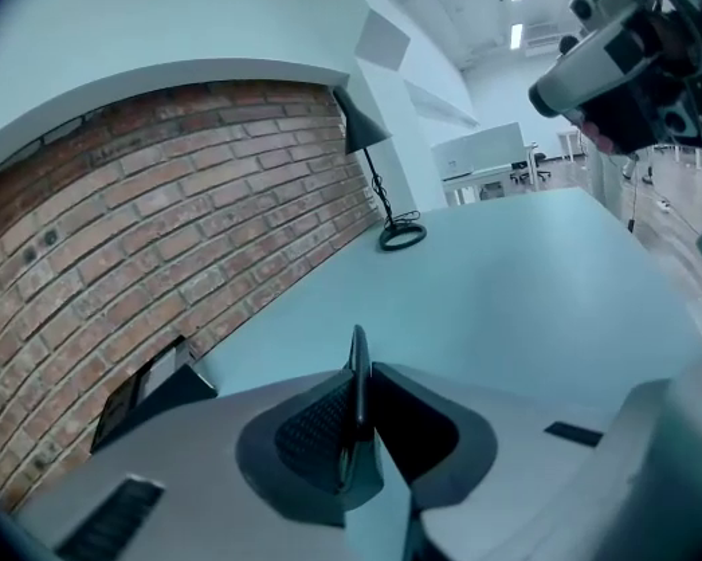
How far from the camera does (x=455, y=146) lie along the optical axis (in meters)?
1.053

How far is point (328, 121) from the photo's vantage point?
69.3 centimetres

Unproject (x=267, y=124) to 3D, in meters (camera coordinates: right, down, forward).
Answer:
(-0.277, -0.500, 0.522)

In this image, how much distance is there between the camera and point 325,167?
696 millimetres

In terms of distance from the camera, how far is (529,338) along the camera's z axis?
16.9cm

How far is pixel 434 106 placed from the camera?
155.8cm

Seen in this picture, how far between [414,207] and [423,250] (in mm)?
434

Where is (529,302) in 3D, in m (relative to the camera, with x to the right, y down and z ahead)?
(0.226, 0.032, 0.204)

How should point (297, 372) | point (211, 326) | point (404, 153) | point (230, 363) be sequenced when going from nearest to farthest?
point (297, 372) → point (230, 363) → point (211, 326) → point (404, 153)

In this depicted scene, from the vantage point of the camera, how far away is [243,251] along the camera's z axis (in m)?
0.509

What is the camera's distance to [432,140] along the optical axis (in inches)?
62.30

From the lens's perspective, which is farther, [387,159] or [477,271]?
[387,159]

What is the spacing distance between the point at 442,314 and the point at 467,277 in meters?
0.095

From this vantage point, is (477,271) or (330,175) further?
(330,175)

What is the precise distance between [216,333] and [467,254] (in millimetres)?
609

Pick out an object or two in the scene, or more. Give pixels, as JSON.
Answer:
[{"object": "calculator", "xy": [357, 368]}]

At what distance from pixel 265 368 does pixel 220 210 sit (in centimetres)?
40.7

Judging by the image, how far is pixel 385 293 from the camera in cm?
37.0
